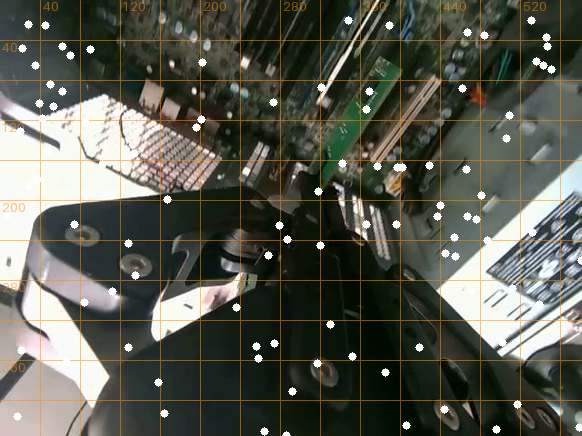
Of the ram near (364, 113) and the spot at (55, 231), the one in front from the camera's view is the spot at (55, 231).
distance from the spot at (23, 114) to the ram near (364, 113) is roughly 7.8in
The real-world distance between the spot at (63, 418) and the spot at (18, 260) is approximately 58.9in.
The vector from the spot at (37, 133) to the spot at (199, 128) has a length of 5.3in.
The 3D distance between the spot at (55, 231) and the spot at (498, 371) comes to 4.3in.
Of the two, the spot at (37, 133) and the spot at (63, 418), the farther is the spot at (63, 418).
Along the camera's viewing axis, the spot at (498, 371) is 3.6in out.
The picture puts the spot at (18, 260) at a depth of 19.4in.
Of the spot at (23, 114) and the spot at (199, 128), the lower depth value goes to the spot at (23, 114).
